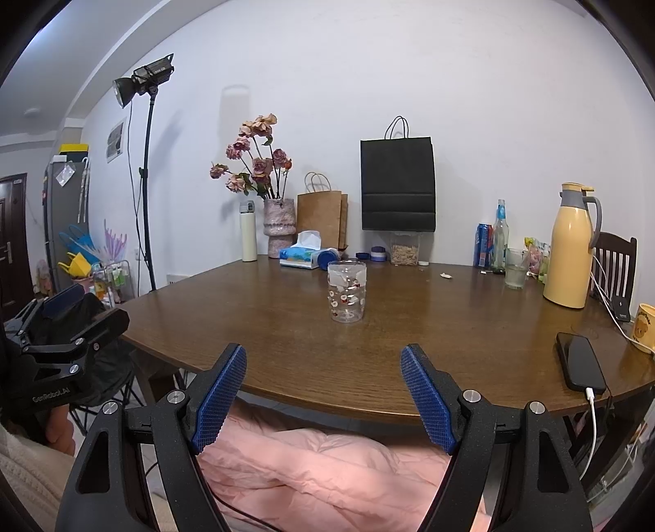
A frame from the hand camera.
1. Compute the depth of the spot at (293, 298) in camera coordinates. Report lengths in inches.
About 21.5 inches.
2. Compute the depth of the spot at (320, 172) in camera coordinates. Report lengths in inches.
About 37.9 inches.
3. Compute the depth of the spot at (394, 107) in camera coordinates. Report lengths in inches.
About 31.5 inches.
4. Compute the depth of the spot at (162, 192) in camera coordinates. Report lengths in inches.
About 49.9 inches.
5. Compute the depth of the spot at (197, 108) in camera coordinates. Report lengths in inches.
About 41.7 inches.
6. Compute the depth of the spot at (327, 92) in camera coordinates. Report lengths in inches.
About 33.8 inches.
